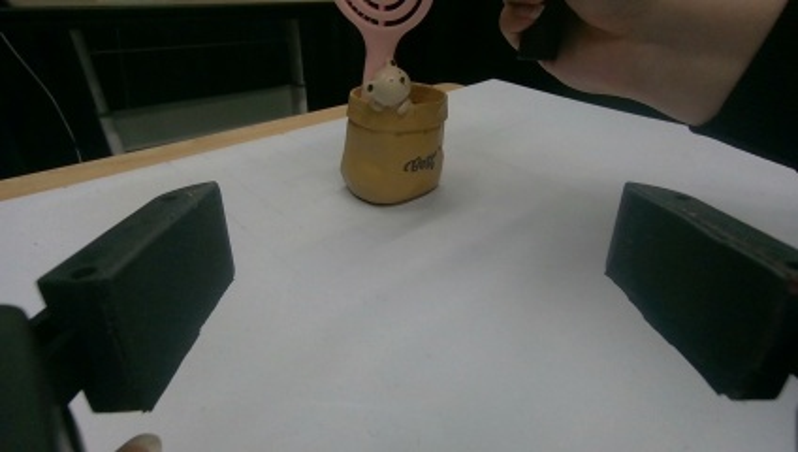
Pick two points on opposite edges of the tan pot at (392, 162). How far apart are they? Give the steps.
Real size ~ 7.3 cm
Edge pixels: (347, 139), (441, 147)
Size in the image = sqrt((441 - 347)**2 + (147 - 139)**2) = 94 px
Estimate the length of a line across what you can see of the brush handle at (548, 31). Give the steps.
Real size ~ 1.8 cm
Edge pixels: (532, 27), (561, 35)
Size in the image = sqrt((561 - 532)**2 + (35 - 27)**2) = 30 px
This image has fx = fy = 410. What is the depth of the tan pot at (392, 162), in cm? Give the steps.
Distance from the camera = focal length * real size / size in the image = 410 * 7.3 / 94 = 31.8 cm
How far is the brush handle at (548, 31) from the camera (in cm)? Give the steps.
Distance from the camera = focal length * real size / size in the image = 410 * 1.8 / 30 = 24.6 cm
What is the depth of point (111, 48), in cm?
138.9
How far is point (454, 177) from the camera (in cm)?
37.3
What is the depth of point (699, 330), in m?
0.073
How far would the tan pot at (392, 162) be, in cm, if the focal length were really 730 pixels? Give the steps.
Distance from the camera = focal length * real size / size in the image = 730 * 7.3 / 94 = 56.7 cm
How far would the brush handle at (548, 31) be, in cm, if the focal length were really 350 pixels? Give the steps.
Distance from the camera = focal length * real size / size in the image = 350 * 1.8 / 30 = 21.0 cm
